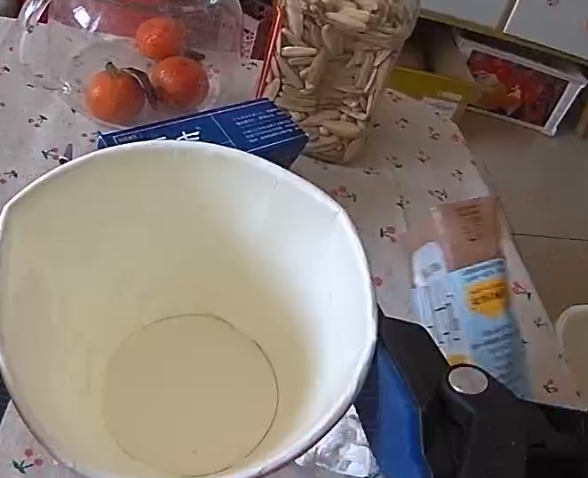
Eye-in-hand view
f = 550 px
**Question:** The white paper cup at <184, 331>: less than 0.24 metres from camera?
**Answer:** yes

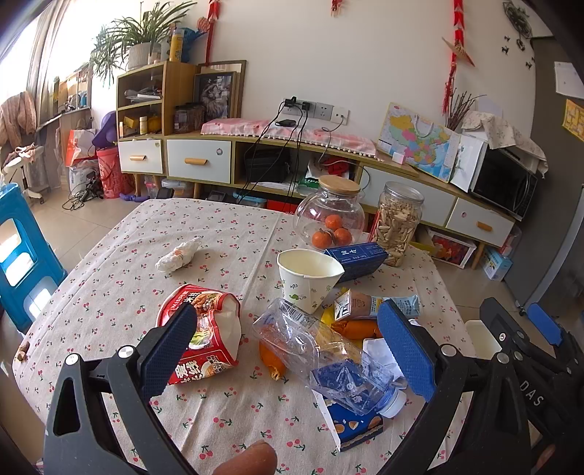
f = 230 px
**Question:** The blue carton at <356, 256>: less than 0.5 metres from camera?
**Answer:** yes

